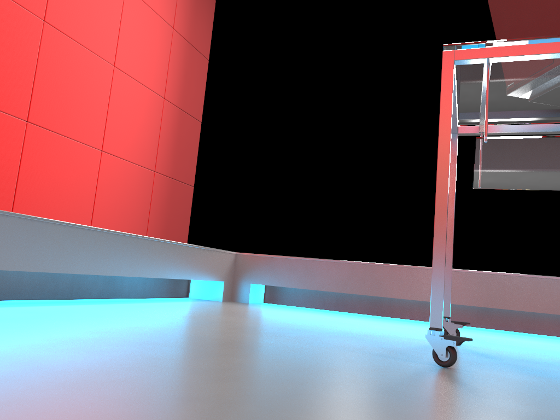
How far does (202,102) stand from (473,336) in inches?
105

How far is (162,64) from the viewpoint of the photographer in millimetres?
3205

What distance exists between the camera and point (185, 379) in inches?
25.9

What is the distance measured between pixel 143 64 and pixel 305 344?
2.43m

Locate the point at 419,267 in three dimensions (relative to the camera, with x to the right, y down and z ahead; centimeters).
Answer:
(63, 26, 219)

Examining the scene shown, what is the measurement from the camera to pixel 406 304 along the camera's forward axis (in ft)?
7.80

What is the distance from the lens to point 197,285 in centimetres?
246

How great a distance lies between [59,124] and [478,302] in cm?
215

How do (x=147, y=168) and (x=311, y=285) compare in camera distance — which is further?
(x=147, y=168)

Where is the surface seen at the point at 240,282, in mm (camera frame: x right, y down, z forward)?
(-201, 372, 2489)

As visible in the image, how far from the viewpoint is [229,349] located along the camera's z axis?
0.95 metres

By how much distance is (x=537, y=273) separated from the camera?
2.73 meters

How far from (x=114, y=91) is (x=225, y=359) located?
2.32 m

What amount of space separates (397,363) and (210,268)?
4.68ft

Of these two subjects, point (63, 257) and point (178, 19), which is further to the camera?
point (178, 19)

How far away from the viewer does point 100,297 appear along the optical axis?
189cm

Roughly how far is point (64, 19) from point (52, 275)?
1.44m

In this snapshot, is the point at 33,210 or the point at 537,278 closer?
the point at 537,278

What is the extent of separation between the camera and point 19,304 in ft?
4.66

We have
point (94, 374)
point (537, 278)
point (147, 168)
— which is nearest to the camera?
point (94, 374)

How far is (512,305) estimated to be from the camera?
2.03 m

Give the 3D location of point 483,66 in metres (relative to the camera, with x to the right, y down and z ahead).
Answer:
(0.48, -0.34, 1.15)

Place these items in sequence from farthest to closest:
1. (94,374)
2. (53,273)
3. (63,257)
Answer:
(53,273)
(63,257)
(94,374)
